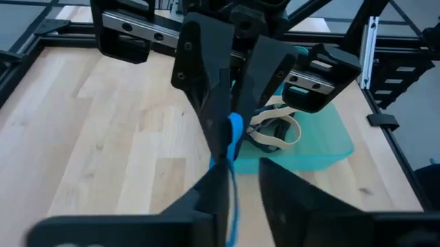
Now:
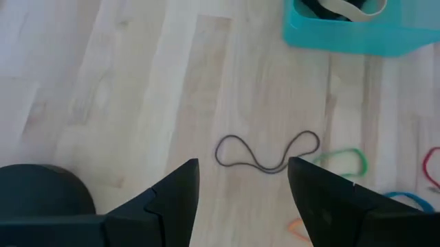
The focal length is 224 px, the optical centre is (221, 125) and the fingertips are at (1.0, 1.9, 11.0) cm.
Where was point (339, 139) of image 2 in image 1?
out of view
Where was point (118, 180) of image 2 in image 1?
out of view
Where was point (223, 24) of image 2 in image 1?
[179, 164]
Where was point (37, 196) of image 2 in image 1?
out of view
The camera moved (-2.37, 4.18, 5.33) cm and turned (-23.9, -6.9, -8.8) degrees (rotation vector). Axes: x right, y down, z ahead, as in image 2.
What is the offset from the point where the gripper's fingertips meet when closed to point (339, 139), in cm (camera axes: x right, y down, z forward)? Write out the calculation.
In image 1: out of view, so can't triangulate
Estimated depth ≈ 27.7 cm
Right of the camera ≈ 14.8 cm
Down from the camera ≈ 1.7 cm
From the fingertips = (right, down, depth) - fingertips = (14.8, 1.7, 27.7) - (1.0, 1.9, 11.0) = (13.8, -0.2, 16.7) cm
Between the fingers? no
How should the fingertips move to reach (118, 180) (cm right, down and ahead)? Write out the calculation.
In image 1: out of view, so can't triangulate
Estimated depth ≈ 26.5 cm
Right of the camera = (x - centre x) × depth / focal length = (118 - 221) × 26.5 / 224 = -12.2 cm
Down from the camera = (y - centre y) × depth / focal length = (180 - 125) × 26.5 / 224 = 6.5 cm
From the fingertips = (right, down, depth) - fingertips = (-12.2, 6.5, 26.5) - (1.0, 1.9, 11.0) = (-13.2, 4.6, 15.5) cm
Between the fingers? no
